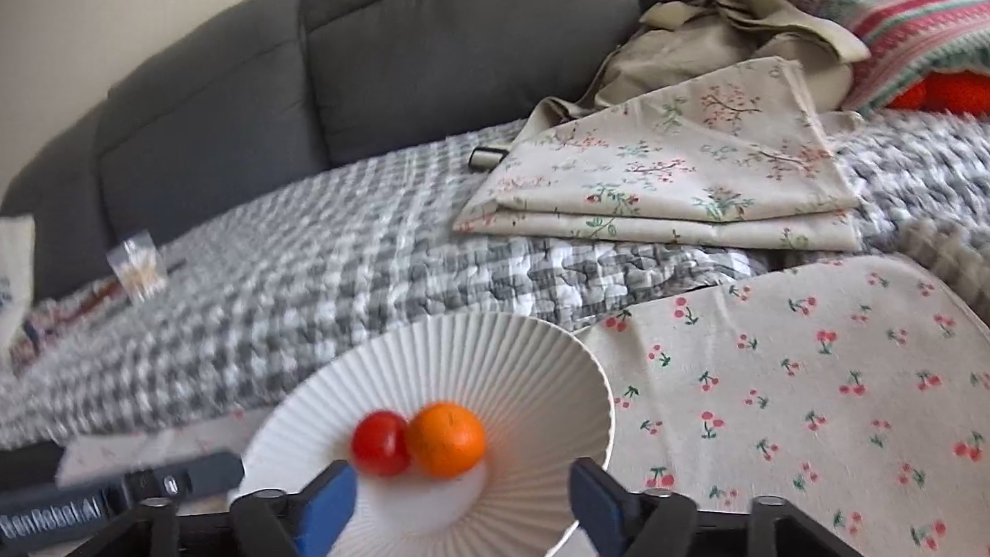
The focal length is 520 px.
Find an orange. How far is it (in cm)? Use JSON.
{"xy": [445, 436], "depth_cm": 26.6}
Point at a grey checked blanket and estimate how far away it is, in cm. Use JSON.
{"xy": [345, 255], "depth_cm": 44.2}
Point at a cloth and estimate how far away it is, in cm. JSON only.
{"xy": [725, 155], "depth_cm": 37.2}
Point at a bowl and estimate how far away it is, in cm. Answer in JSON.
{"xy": [422, 542], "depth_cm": 24.6}
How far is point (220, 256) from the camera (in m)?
0.612
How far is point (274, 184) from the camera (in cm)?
85.0
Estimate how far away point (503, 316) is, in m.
0.319
